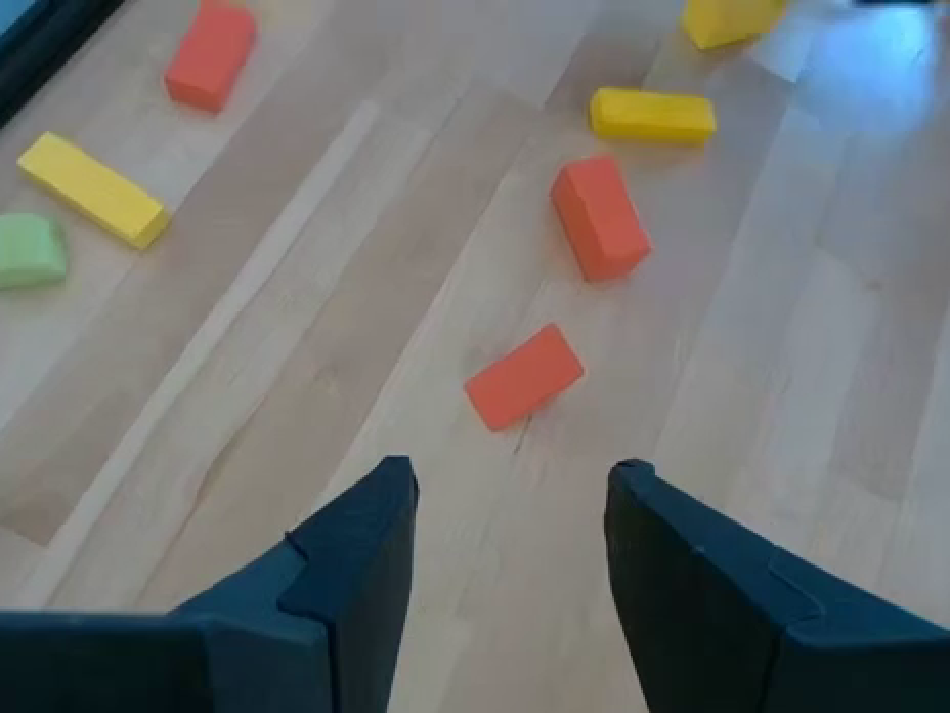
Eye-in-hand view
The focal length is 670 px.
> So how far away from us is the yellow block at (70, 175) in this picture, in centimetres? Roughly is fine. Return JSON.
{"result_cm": 33}
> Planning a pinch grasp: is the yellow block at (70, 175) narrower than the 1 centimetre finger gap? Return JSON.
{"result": false}
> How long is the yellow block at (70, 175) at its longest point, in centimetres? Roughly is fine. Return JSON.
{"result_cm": 8}
